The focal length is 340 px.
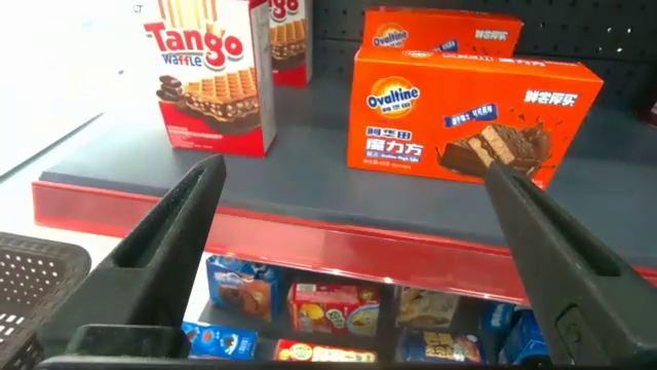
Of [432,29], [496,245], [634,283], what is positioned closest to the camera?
[634,283]

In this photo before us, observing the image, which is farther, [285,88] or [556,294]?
[285,88]

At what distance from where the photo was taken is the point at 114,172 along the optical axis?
295 millimetres

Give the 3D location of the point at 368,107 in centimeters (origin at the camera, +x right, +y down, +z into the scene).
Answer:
(3.0, -6.6, 27.0)

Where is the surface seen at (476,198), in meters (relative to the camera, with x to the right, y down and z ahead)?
(0.120, 0.007, 0.275)

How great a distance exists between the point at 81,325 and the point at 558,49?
523mm

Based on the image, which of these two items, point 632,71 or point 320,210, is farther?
point 632,71

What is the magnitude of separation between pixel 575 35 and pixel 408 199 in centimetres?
32.9

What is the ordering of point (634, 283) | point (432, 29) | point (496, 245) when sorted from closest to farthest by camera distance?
point (634, 283)
point (496, 245)
point (432, 29)

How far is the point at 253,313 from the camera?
0.529 m

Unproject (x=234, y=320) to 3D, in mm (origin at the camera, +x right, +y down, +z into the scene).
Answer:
(-152, 207, 533)

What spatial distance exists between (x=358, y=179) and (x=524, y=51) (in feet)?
1.005

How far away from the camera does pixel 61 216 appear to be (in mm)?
296

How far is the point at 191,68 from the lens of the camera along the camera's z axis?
27.8 cm

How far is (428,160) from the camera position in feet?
0.941

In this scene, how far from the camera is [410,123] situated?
27.1 cm

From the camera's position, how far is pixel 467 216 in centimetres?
25.8

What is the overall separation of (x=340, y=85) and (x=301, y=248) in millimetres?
255

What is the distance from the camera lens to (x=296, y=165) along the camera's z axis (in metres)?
0.300

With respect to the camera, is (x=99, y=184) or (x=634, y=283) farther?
(x=99, y=184)

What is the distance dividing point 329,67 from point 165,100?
0.237 meters

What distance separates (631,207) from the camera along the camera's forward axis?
28.1 cm

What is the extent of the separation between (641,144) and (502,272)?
271mm
